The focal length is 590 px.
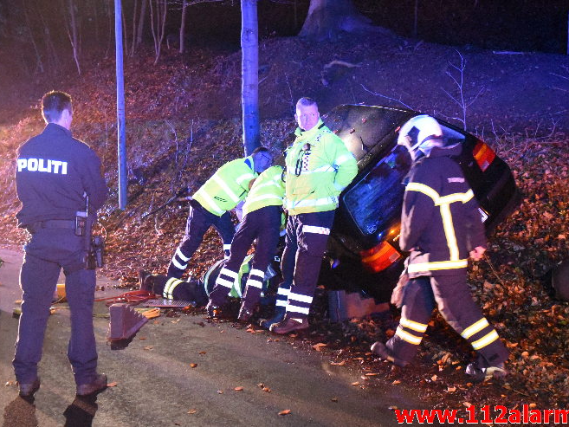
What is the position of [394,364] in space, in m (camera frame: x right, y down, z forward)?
(0.88, 1.20, 4.71)

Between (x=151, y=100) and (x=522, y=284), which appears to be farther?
(x=151, y=100)

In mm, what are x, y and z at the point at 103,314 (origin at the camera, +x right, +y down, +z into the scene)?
(-1992, 1115, 6560)

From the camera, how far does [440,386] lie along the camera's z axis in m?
4.35

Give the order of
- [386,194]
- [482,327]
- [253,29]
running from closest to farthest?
[482,327], [386,194], [253,29]

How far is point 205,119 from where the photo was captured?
13538 mm

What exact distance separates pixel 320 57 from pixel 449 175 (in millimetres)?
11003

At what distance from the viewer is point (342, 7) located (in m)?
16.1

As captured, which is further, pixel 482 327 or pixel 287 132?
pixel 287 132

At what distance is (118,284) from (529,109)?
26.5 ft

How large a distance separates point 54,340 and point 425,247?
361cm

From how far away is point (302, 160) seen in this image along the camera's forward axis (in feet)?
18.9

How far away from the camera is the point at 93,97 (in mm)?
18410

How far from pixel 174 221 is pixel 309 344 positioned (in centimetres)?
537

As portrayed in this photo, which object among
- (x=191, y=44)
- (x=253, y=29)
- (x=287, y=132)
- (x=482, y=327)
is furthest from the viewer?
(x=191, y=44)

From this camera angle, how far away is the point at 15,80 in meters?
22.5

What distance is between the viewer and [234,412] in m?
4.07

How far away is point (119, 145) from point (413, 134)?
303 inches

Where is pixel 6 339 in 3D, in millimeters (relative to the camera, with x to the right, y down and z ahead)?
(-2684, 1213, 5771)

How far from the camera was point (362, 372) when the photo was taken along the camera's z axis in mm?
4721

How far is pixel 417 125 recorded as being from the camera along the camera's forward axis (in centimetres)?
474

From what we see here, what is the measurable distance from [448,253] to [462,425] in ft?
4.09

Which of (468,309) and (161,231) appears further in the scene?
(161,231)
